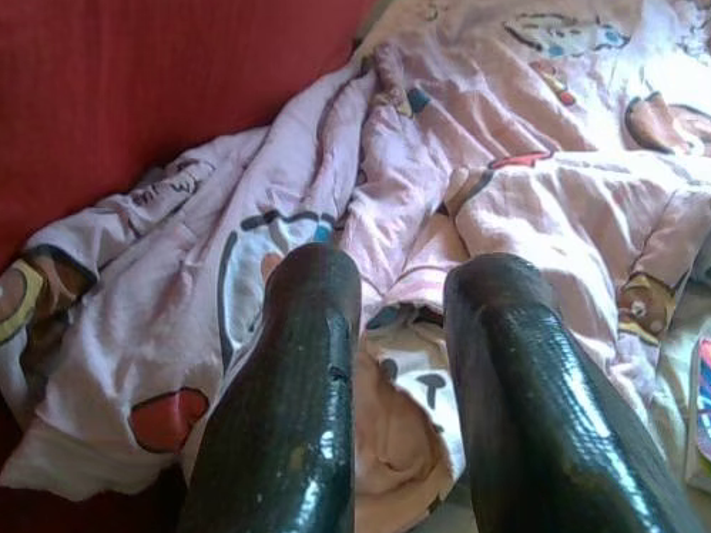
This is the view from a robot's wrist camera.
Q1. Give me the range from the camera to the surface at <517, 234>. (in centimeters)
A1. Around 47.1 centimeters.

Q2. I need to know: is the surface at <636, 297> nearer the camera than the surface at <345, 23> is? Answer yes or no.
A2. Yes.

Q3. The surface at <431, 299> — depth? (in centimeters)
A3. Around 44.0 centimeters.

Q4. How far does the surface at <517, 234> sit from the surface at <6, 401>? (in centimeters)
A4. Around 41.0 centimeters.

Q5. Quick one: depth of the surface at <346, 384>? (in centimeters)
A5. Around 7.2 centimeters.

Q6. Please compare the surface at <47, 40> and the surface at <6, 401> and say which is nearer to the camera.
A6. The surface at <47, 40>.

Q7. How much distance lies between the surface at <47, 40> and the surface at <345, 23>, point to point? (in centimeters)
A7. Around 46.8 centimeters.

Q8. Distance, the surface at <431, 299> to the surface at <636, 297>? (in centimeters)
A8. Around 18.7 centimeters.

